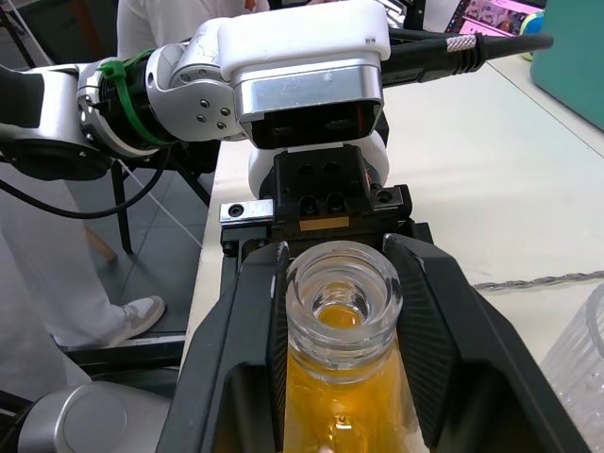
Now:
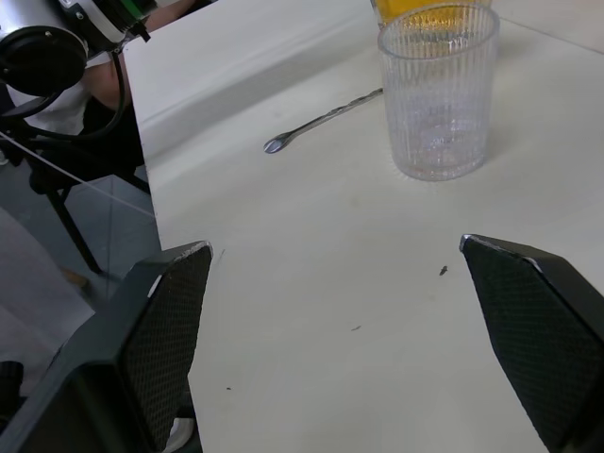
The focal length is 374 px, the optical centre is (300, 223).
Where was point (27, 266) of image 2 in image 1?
[62, 237]
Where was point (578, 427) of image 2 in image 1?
on the gripper
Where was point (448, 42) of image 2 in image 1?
out of view
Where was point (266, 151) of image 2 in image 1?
hidden
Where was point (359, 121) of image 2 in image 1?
hidden
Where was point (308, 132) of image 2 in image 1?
hidden
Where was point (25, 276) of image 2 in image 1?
[56, 245]
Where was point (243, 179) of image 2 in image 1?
hidden
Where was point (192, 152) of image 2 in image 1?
hidden
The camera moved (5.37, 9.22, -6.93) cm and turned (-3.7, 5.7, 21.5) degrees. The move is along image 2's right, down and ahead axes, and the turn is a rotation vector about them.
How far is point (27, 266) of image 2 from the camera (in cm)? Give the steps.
Same point in image 1: (62, 237)
Lens distortion: small
With the camera's turn undone = (62, 237) rotated by (3.7, -5.7, -21.5) degrees = (28, 312)
Parallax in y = 312 - 266 = 46 px
Pixels from centre = 312 - 223 = 89 px
Depth = (focal length * move down - pixels from centre * move ahead) / parallax = (374 * 9.22 - 89 * (-6.93)) / 46 = (3448.28 - (-616.77)) / 46 = 4065.05 / 46 = 88.4 cm
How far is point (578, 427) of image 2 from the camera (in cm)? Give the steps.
Same point in image 1: it moves with the camera, so can't triangulate
Depth by eye ≈ 6.4 cm
